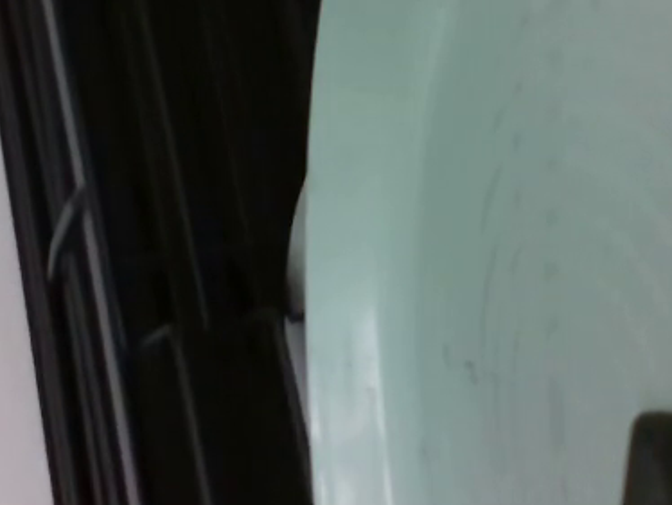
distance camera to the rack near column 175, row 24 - 40 cm
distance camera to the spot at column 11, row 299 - 38 cm
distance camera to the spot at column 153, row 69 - 40 cm
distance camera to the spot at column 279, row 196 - 40 cm
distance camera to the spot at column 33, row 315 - 37 cm
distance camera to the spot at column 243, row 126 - 40 cm
